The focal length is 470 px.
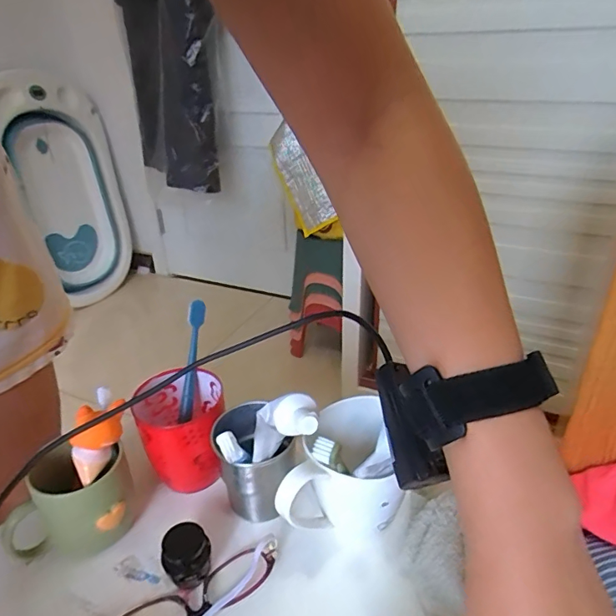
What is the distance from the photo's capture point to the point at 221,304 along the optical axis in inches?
75.01

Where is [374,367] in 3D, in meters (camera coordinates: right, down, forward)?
(0.161, 0.145, 1.131)

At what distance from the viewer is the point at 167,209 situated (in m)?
1.843

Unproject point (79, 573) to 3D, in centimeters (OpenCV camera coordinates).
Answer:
(-18.8, 21.9, 38.3)

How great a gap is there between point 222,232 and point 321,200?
68.6 cm

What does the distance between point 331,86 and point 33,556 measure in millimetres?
413

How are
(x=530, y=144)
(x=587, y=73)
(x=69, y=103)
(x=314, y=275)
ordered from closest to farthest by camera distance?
(x=587, y=73)
(x=530, y=144)
(x=314, y=275)
(x=69, y=103)

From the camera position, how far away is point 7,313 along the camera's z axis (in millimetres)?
465

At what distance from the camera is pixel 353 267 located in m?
1.000

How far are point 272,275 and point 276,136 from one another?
24.32 inches

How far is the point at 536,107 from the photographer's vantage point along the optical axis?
0.836 metres

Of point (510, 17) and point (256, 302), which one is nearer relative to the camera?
point (510, 17)

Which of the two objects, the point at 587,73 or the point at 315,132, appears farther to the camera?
the point at 587,73

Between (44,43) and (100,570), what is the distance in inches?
69.80

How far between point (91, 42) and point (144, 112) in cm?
36.3

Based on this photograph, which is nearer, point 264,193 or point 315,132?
point 315,132

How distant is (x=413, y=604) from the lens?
0.354 metres

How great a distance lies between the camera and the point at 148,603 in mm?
365

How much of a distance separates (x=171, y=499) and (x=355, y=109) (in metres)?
0.395

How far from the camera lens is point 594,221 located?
757 mm

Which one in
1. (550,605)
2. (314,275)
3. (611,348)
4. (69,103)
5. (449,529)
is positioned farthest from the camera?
(69,103)

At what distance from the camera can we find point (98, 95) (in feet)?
5.711

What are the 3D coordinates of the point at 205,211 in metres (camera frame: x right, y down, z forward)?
(-0.393, -0.370, 1.788)
